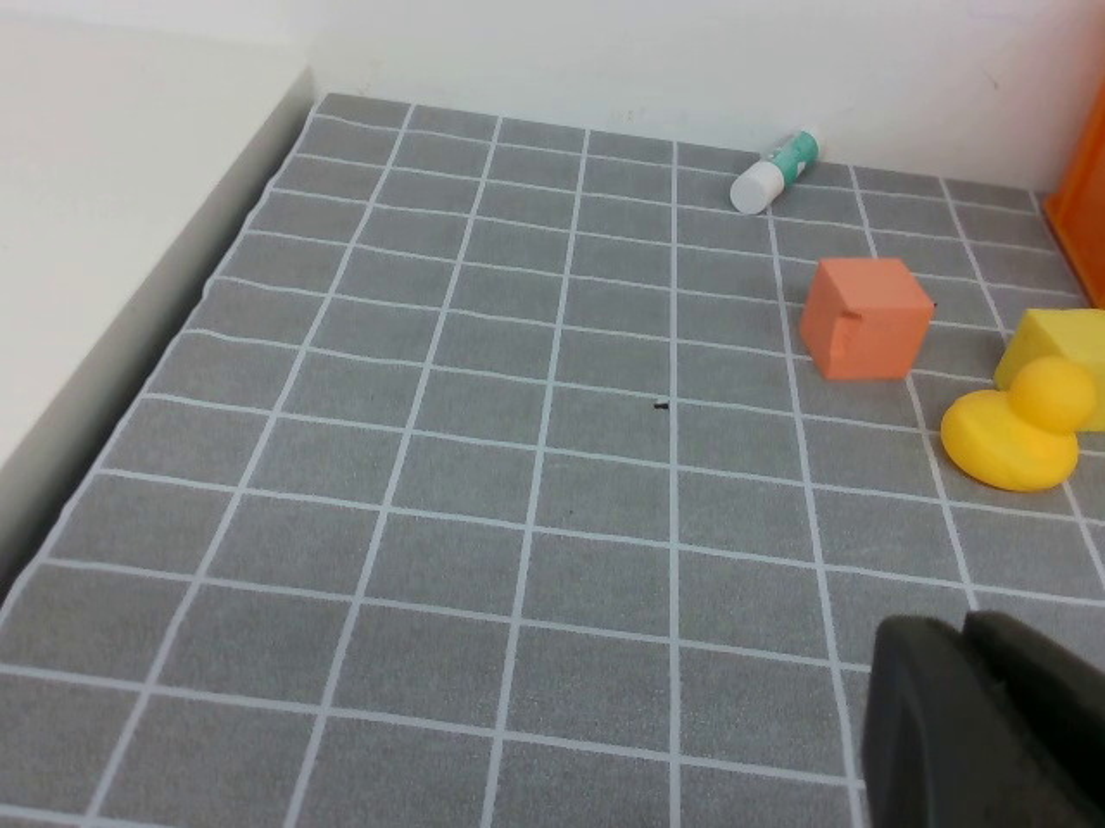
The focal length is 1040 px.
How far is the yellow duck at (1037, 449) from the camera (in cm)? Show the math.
True span ~ 3.6 cm
Endpoints: (1008, 392), (1055, 484)
Span in pixels = sqrt((1055 - 1008)**2 + (484 - 392)**2) = 103 px
Distance = focal length * true span / span in pixels = 1040 * 3.6 / 103 = 36.3 cm
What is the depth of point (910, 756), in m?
0.095
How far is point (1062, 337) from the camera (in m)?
0.396
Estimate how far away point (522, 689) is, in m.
0.298
